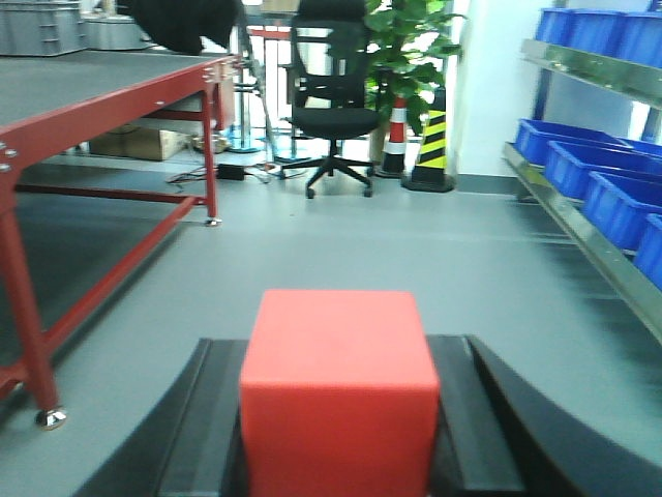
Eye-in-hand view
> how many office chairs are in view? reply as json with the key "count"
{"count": 1}
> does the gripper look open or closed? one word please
closed
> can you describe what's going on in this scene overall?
it's an indoor workspace with a smooth grey-green floor, seen from just behind a gripper with a red block at its front. there's a red-framed table on the left and metal shelving with blue bins on the right. at the back you can see a black office chair, a leafy plant and a couple of striped safety markers.
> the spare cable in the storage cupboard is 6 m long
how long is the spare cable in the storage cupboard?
6 m long
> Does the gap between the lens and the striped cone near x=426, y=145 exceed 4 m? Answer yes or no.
No.
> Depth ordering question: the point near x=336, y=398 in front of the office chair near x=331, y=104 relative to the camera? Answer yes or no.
Yes.
